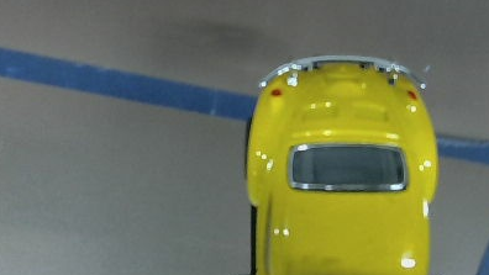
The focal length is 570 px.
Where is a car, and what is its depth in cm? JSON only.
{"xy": [341, 142], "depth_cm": 12.7}
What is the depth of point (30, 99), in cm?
18.9
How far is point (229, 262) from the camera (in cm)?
22.2
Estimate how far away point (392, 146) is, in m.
0.128
